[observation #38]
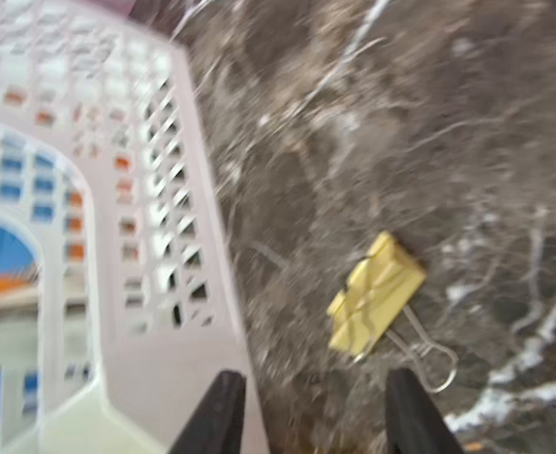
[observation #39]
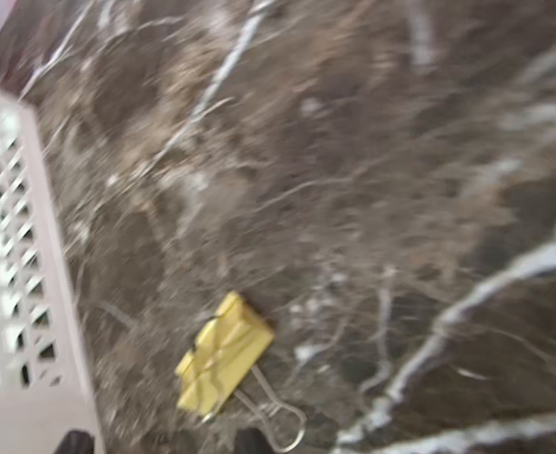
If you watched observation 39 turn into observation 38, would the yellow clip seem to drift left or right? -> right
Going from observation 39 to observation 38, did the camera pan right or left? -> left
